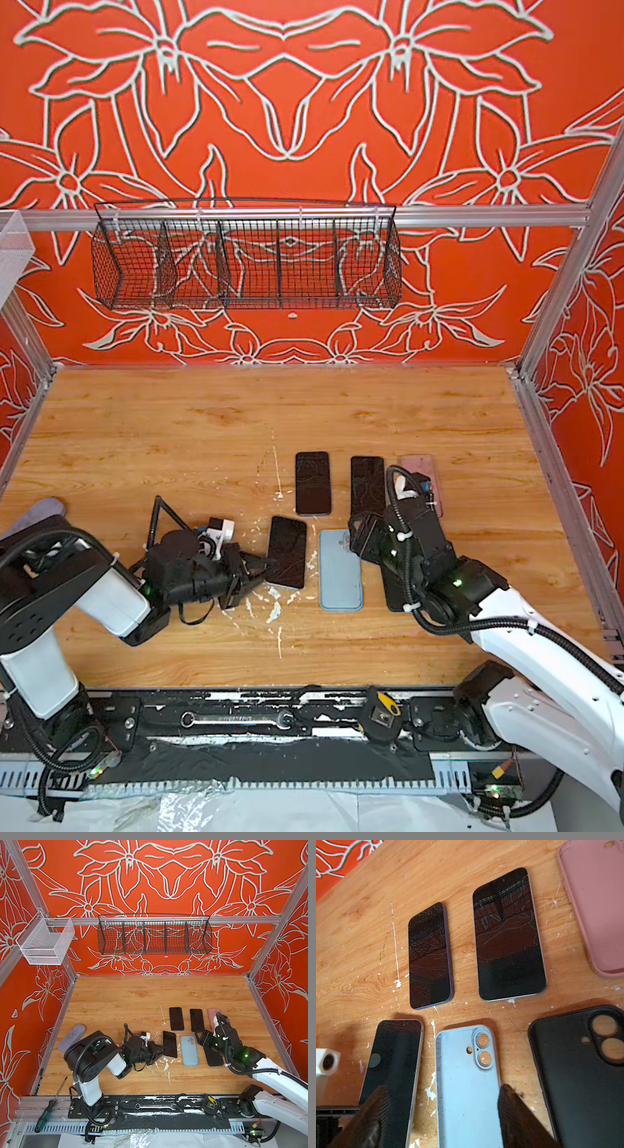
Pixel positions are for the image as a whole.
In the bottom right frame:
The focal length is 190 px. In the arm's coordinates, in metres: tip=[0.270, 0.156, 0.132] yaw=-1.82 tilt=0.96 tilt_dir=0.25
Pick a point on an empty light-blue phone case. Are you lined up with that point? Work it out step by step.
Empty light-blue phone case: pixel (467, 1086)
Going straight down, the gripper lands at: (508, 1075)
Offset right in the image ≈ -0.045 m
Offset up in the image ≈ -0.011 m
Image right, in the arm's axes = (cos(yaw), sin(yaw)) = (cos(-1.82), sin(-1.82)) = (-0.247, -0.969)
Image up, in the arm's axes = (-sin(yaw), cos(yaw)) = (0.969, -0.247)
Move = offset right · image right + offset up · image up = -0.045 · (-0.247, -0.969) + (-0.011) · (0.969, -0.247) = (0.000, 0.046) m
New position = tip + move = (0.270, 0.156) + (0.000, 0.046) = (0.270, 0.202) m
Length of the move = √(0.000² + 0.046²) = 0.046 m
Lined up (within 0.02 m)? 0.046 ≥ 0.02, so no
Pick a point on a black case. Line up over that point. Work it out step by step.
Black case: pixel (601, 1086)
Going straight down, the gripper lands at: (508, 1075)
Offset right in the image ≈ 0.072 m
Offset up in the image ≈ -0.004 m
Image right, in the arm's axes = (cos(yaw), sin(yaw)) = (cos(-1.82), sin(-1.82)) = (-0.247, -0.969)
Image up, in the arm's axes = (-sin(yaw), cos(yaw)) = (0.969, -0.247)
Move = offset right · image right + offset up · image up = 0.072 · (-0.247, -0.969) + (-0.004) · (0.969, -0.247) = (-0.022, -0.069) m
New position = tip + move = (0.270, 0.156) + (-0.022, -0.069) = (0.248, 0.087) m
Length of the move = √((-0.022)² + (-0.069)²) = 0.072 m
Lined up before moving (within 0.02 m)? 0.072 ≥ 0.02, so no
